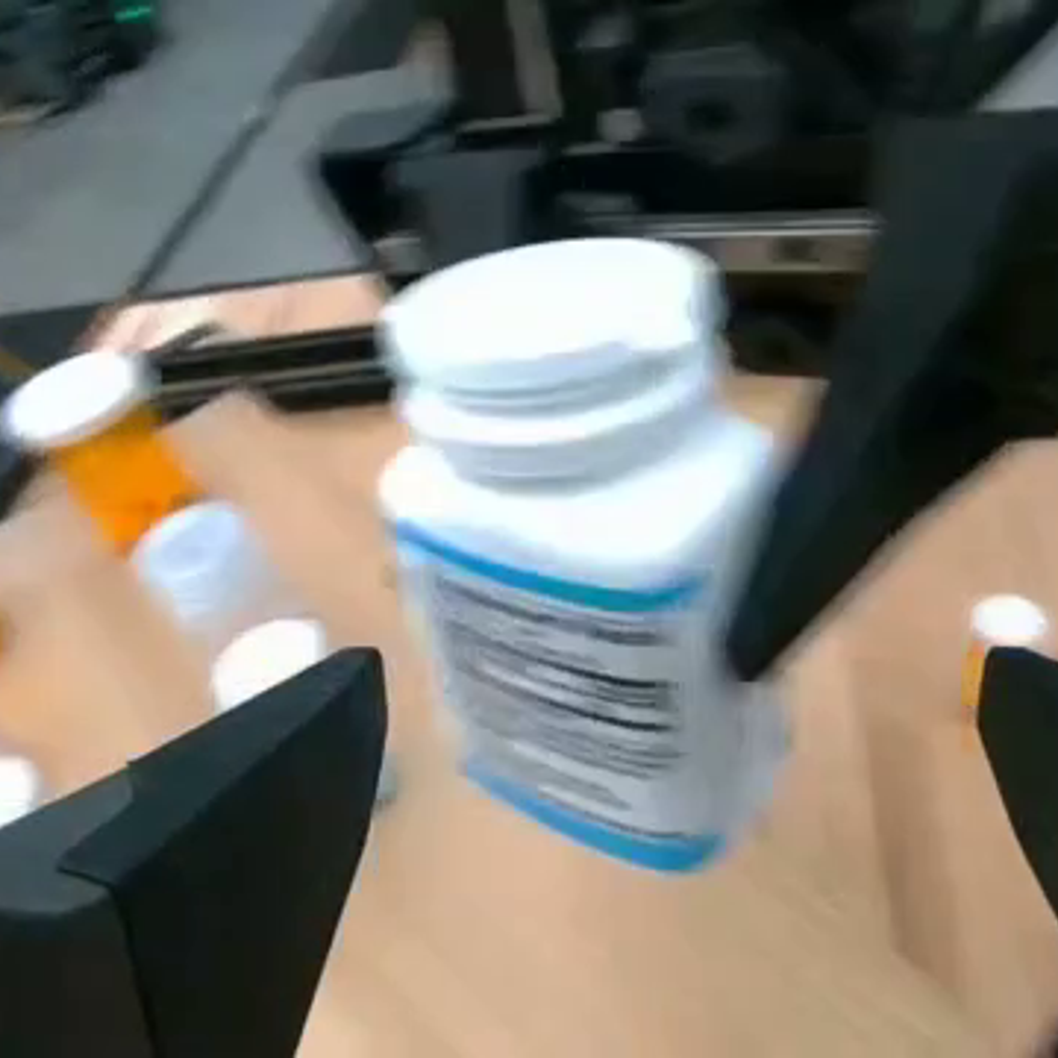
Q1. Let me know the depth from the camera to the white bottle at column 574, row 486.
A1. Around 113 mm.

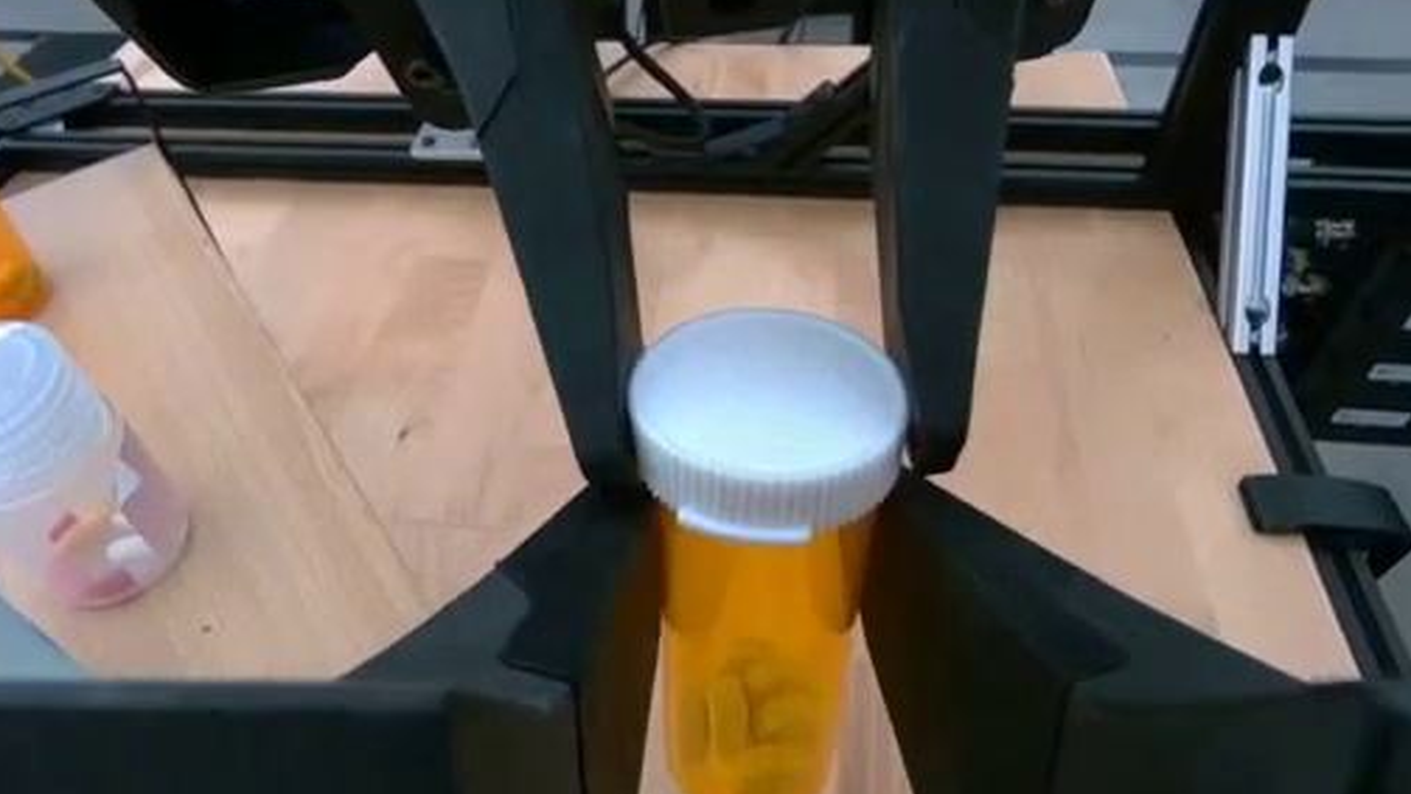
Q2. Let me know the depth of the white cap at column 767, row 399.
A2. Around 88 mm.

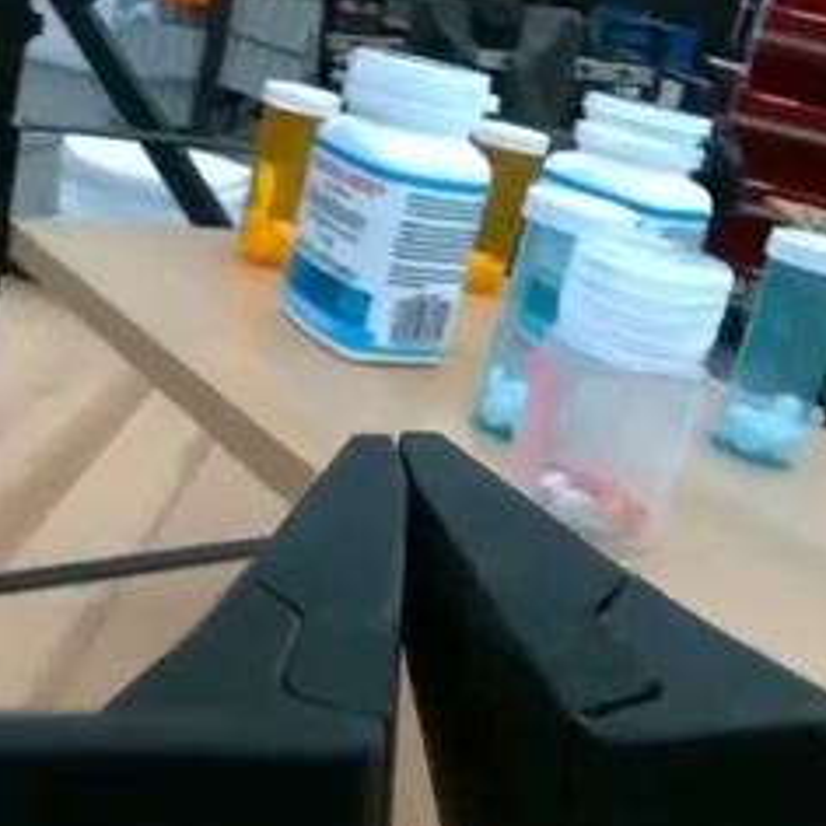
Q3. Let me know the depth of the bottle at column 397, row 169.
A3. Around 297 mm.

